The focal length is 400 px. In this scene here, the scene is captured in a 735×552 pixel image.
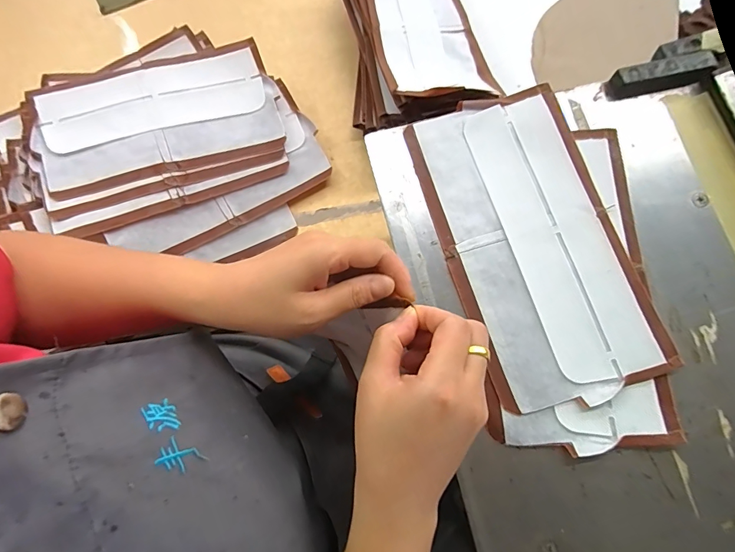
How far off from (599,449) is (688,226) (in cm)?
17.7

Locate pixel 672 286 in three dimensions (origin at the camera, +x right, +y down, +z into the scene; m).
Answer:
(0.218, 0.008, 0.286)

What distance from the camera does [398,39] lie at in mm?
408

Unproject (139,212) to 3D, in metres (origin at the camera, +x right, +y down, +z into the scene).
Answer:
(-0.218, -0.061, 0.378)

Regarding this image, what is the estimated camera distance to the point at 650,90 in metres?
0.317

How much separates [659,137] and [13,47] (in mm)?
709

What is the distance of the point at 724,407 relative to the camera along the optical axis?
0.270 meters

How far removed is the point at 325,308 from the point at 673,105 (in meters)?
0.323

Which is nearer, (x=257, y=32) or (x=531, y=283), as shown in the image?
(x=531, y=283)

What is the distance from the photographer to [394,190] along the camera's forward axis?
30.3 cm

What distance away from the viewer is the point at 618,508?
0.846 ft

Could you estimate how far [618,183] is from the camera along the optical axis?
30.3 centimetres

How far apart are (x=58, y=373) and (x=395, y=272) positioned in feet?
0.570

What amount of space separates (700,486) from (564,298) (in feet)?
0.470

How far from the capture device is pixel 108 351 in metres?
0.198

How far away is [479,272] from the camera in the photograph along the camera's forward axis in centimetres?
28.6

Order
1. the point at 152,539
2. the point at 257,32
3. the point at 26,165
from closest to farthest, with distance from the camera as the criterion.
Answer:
the point at 152,539
the point at 26,165
the point at 257,32

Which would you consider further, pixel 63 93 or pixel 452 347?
pixel 63 93

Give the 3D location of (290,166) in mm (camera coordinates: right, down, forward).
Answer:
(-83, -118, 426)

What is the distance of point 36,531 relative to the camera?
138mm

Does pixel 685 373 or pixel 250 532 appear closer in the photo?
pixel 250 532

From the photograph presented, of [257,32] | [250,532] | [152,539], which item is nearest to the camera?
[152,539]

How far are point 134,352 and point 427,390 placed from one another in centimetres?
15.3
